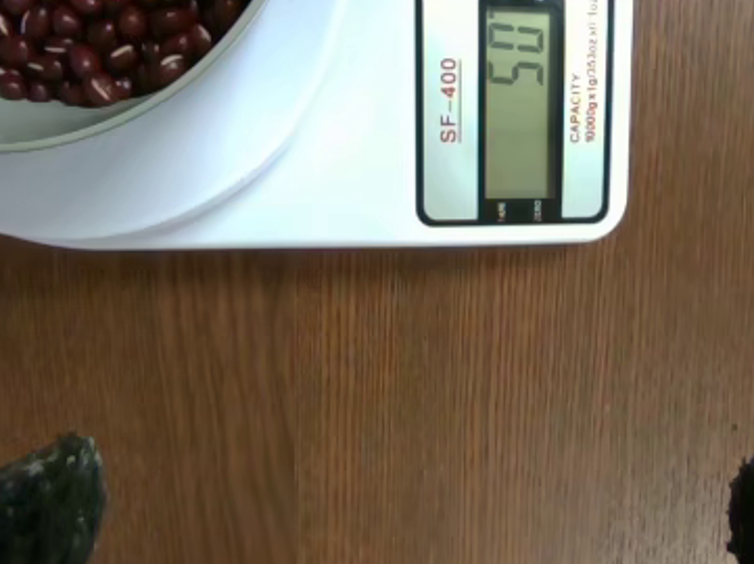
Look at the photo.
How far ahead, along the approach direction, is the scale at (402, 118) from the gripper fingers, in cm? About 10.9 cm
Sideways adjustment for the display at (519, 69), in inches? Right by 1.0 in
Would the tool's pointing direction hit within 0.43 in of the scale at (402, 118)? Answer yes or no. No
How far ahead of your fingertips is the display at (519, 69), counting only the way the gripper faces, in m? About 0.120 m
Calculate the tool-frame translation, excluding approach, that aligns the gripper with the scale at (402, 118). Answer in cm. Left by 0.7 cm; up by 2.3 cm
